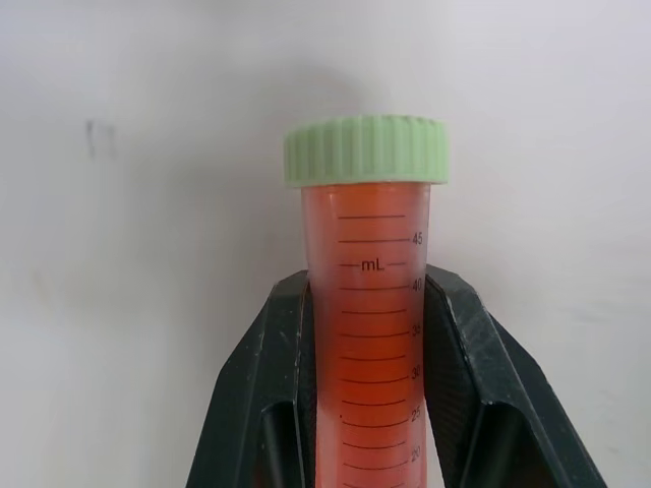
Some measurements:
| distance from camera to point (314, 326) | 8 centimeters |
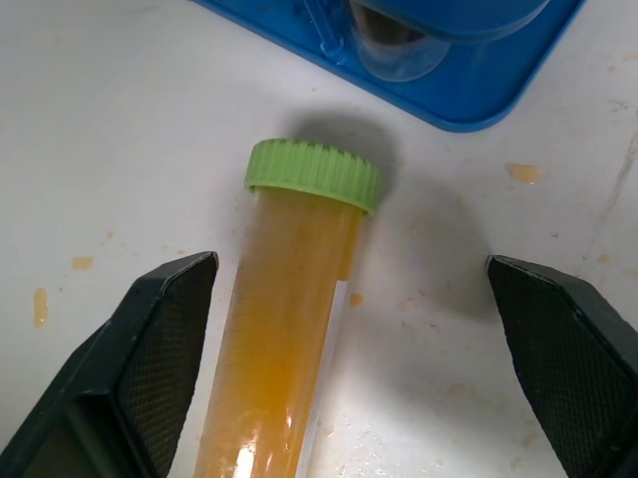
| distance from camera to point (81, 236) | 14 centimeters |
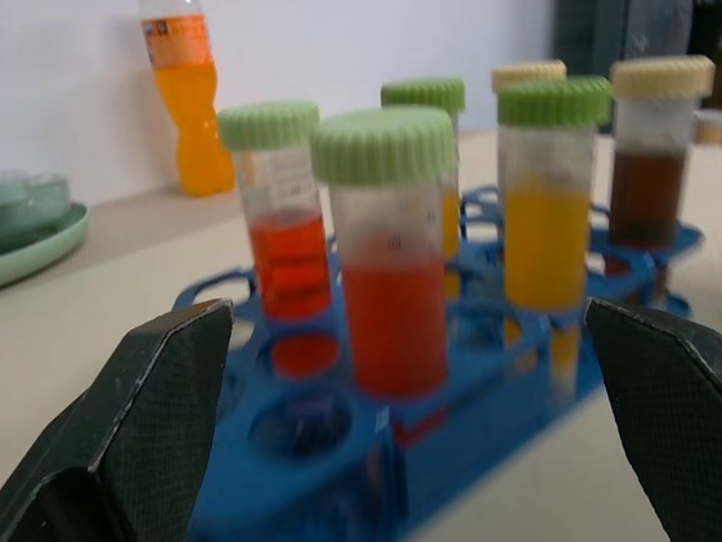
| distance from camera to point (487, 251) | 23 centimeters |
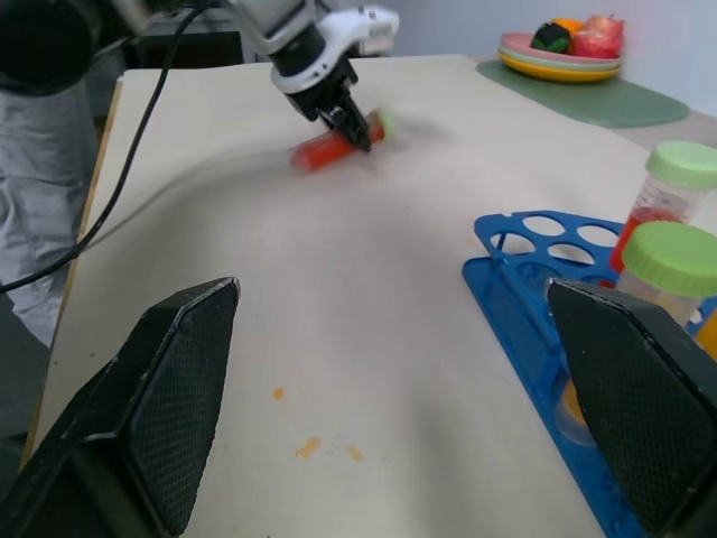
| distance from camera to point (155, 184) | 41 centimeters |
